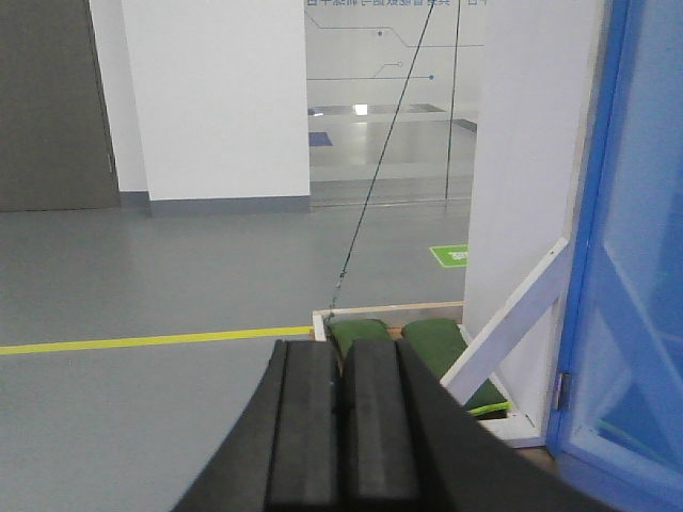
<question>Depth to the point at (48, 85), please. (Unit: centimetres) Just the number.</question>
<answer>318.8</answer>
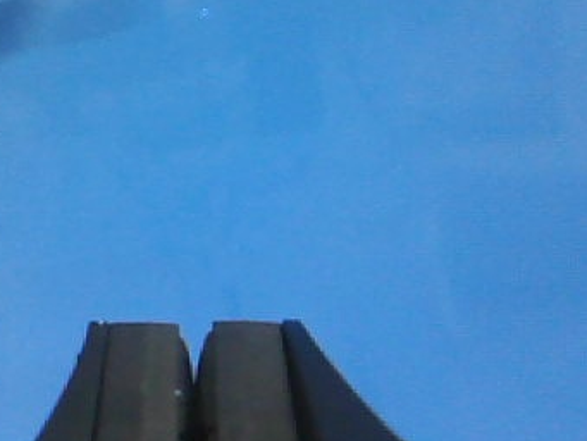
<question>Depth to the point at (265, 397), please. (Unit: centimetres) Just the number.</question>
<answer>10.0</answer>
